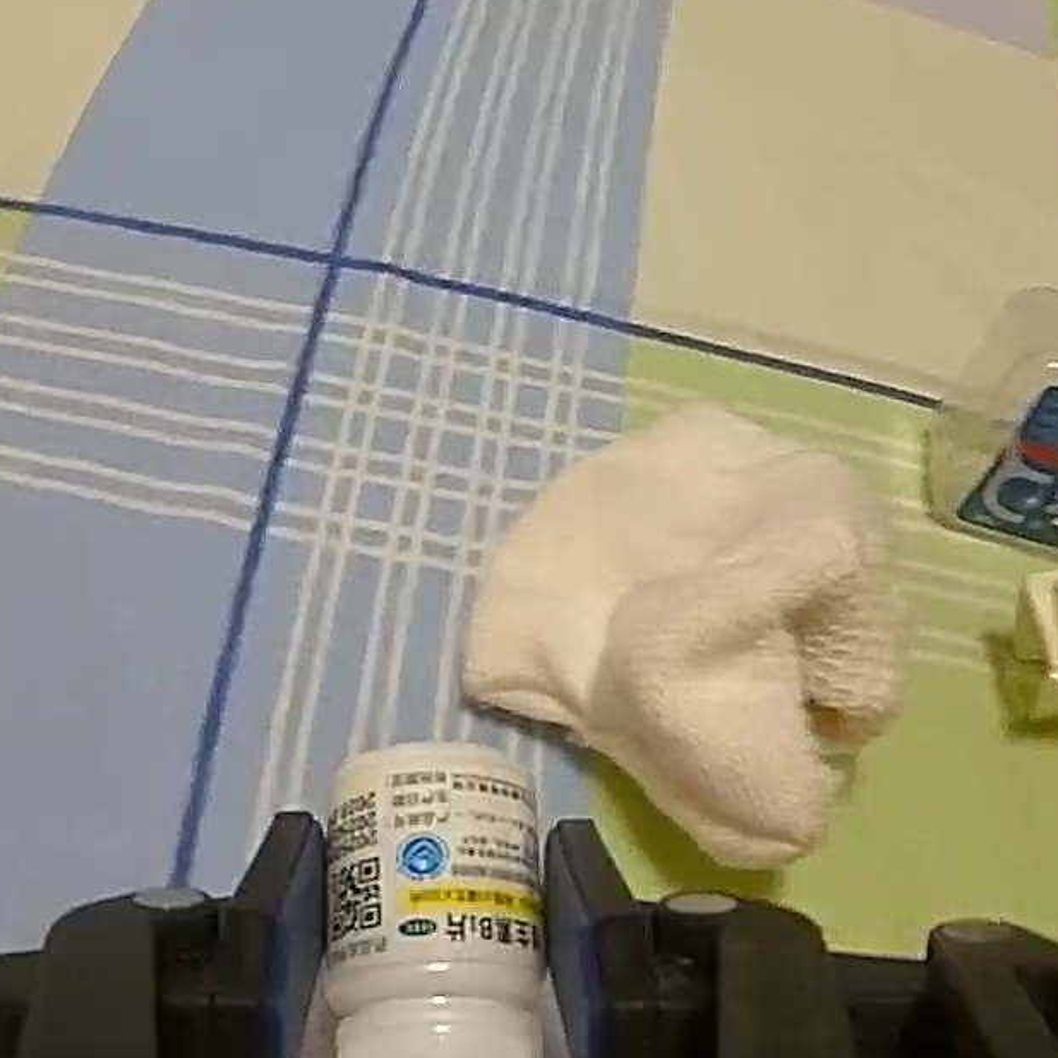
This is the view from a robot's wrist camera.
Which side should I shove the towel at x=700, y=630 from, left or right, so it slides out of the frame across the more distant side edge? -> Right
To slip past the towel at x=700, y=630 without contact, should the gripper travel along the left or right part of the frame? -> Left
